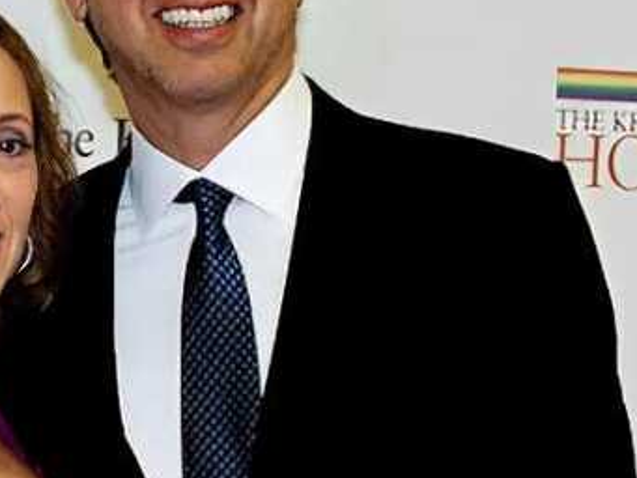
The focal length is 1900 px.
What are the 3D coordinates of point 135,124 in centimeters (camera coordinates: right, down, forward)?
(-18, -11, 185)

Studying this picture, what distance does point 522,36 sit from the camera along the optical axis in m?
2.48

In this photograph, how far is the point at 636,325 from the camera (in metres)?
2.54

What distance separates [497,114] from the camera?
8.11ft

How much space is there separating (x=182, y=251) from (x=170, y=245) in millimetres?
16

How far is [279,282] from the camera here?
1751 mm

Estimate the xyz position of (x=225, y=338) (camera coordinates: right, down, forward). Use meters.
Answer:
(-0.08, 0.09, 1.72)

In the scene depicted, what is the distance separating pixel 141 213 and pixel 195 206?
0.08 metres

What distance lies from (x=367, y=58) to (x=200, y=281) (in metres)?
0.75

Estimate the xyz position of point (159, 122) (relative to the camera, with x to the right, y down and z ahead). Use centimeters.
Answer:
(-15, -11, 180)

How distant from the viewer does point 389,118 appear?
243cm

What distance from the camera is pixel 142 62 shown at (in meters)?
1.75

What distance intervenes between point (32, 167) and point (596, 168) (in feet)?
3.29

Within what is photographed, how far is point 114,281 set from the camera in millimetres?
1824

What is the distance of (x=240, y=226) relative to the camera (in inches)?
70.1

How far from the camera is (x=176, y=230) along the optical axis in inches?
71.5
